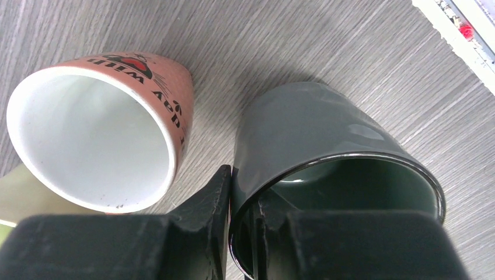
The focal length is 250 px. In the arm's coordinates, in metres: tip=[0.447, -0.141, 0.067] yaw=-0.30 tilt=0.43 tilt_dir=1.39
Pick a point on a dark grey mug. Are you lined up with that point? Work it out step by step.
Dark grey mug: pixel (317, 153)
Going straight down, the gripper lands at: (239, 173)
Offset right in the image ≈ 0.032 m
Offset up in the image ≈ 0.038 m
Image right, in the arm's axes = (cos(yaw), sin(yaw)) = (cos(-0.30), sin(-0.30)) = (0.955, -0.296)
Image up, in the arm's axes = (-sin(yaw), cos(yaw)) = (0.296, 0.955)
Move = offset right × image right + offset up × image up = 0.032 × (0.955, -0.296) + 0.038 × (0.296, 0.955) = (0.042, 0.027) m
Goal = tip + move = (0.447, -0.141) + (0.042, 0.027) = (0.489, -0.114) m
Length of the move = √(0.042² + 0.027²) = 0.050 m
Lined up (within 0.02 m)? 0.050 ≥ 0.02, so no
